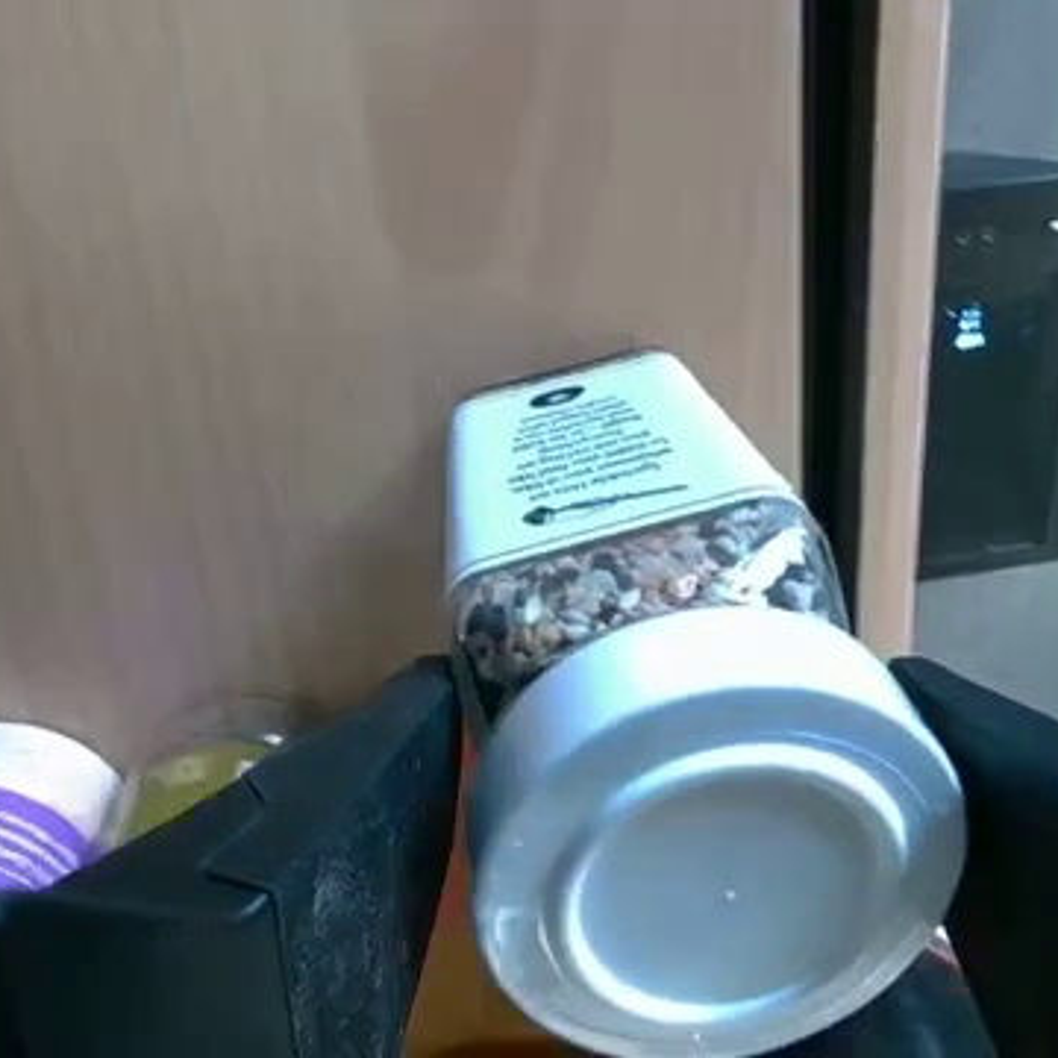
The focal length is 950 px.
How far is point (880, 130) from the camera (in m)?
0.182
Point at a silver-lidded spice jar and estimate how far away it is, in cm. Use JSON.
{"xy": [648, 677], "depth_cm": 8.0}
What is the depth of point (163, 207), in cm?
15.0
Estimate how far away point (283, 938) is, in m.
0.059
